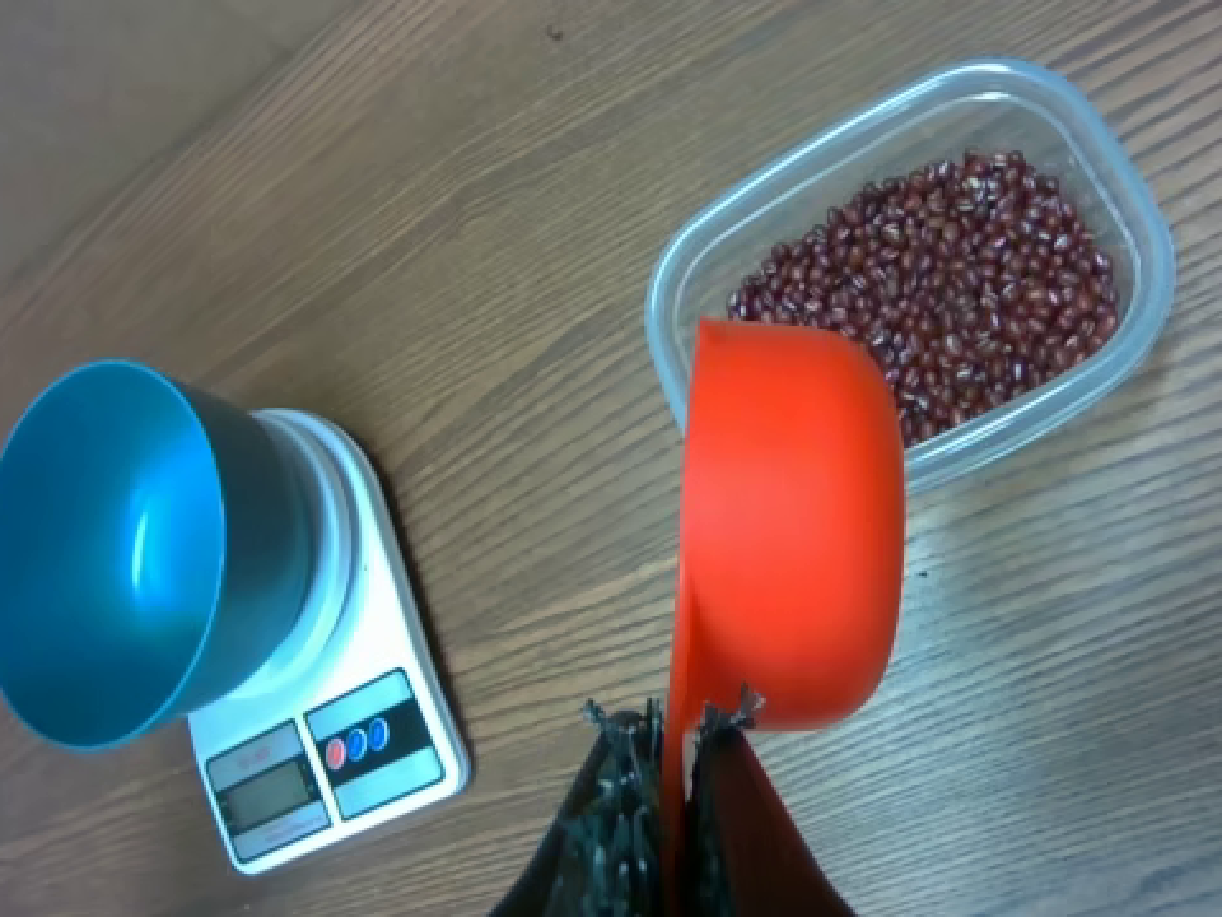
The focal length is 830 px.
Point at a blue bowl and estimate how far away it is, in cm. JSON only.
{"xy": [143, 533], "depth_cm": 42.4}
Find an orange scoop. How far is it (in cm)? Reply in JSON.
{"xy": [793, 622], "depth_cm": 9.2}
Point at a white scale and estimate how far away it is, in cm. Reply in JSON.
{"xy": [329, 750], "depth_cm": 39.6}
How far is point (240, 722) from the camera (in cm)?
41.6
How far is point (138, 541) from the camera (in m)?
0.424
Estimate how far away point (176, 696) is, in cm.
32.3
